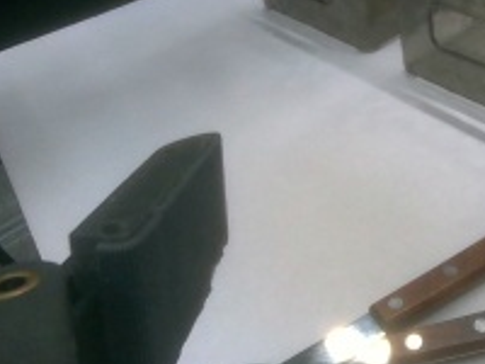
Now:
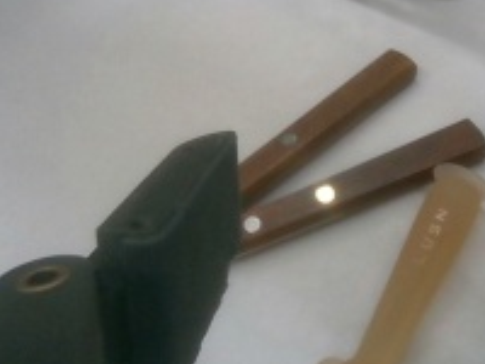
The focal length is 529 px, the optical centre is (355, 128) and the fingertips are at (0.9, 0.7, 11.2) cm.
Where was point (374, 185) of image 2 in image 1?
out of view
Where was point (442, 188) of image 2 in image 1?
out of view
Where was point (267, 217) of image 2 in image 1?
[428, 337]
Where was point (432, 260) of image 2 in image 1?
out of view
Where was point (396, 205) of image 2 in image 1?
out of view
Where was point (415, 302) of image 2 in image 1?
out of view
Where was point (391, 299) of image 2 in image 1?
out of view
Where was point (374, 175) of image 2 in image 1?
out of view
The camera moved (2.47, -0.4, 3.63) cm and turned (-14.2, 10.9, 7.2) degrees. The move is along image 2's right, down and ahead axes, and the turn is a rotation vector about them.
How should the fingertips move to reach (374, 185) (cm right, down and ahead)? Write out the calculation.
Same point in image 1: out of view, so can't triangulate
Depth by eye: about 18.5 cm
Right of the camera = (x - centre x) * depth / focal length = (374 - 355) * 18.5 / 529 = 0.7 cm
Down from the camera = (y - centre y) * depth / focal length = (185 - 128) * 18.5 / 529 = 2.0 cm
From the fingertips = (right, down, depth) - fingertips = (0.7, 2.0, 18.5) - (0.9, 0.7, 11.2) = (-0.2, 1.3, 7.3) cm
Would the fingertips close on that exact spot? no
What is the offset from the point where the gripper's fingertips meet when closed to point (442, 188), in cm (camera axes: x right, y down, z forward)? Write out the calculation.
Same point in image 1: out of view, so can't triangulate
Depth by eye: about 17.3 cm
Right of the camera = (x - centre x) * depth / focal length = (442 - 355) * 17.3 / 529 = 2.8 cm
Down from the camera = (y - centre y) * depth / focal length = (188 - 128) * 17.3 / 529 = 2.0 cm
From the fingertips = (right, down, depth) - fingertips = (2.8, 2.0, 17.3) - (0.9, 0.7, 11.2) = (1.9, 1.3, 6.1) cm
Would the fingertips close on that exact spot? no
